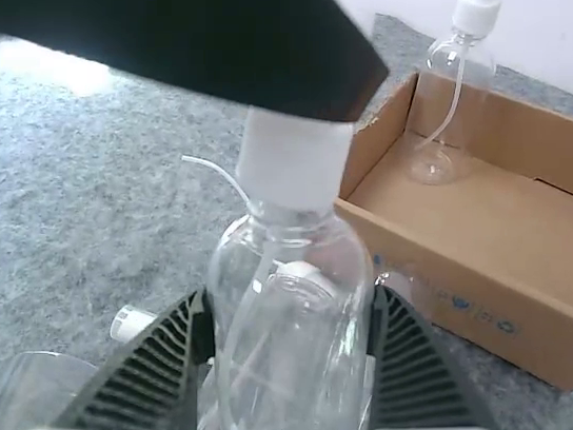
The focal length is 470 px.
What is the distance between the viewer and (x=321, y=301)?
0.375 feet

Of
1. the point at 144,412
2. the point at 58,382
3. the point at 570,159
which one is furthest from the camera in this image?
the point at 570,159

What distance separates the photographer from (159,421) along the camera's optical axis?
0.288ft

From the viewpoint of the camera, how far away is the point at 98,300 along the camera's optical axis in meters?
0.26

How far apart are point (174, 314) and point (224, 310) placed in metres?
0.01

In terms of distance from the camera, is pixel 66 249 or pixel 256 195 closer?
pixel 256 195

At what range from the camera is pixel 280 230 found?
0.11m

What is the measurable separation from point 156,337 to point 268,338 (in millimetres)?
27

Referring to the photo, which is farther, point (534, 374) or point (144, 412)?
point (534, 374)

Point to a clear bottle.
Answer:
(288, 307)

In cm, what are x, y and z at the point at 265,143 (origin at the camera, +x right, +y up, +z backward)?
(-0.4, 1.5, -9.8)

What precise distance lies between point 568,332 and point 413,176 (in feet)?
0.51

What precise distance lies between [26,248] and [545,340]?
0.28 metres

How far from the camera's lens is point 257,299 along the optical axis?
0.12m

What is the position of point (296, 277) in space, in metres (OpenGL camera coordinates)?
(0.002, -0.015, -0.111)

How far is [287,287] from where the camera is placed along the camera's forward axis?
112mm

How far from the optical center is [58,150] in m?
0.33

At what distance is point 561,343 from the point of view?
0.707ft
